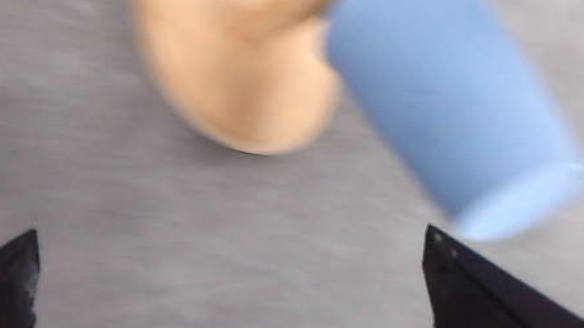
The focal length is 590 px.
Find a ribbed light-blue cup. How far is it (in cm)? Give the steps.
Pixel: (434, 72)
Endpoints: (387, 139), (521, 53)
Size in pixels = √((521 - 387)² + (139 - 53)²) = 159 px
Physical size ≈ 6.9 cm
Distance = focal length · physical size / size in pixels = 590 · 6.9 / 159 = 25.6 cm
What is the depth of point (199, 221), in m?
0.334
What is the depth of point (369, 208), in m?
0.421
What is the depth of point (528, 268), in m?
0.524
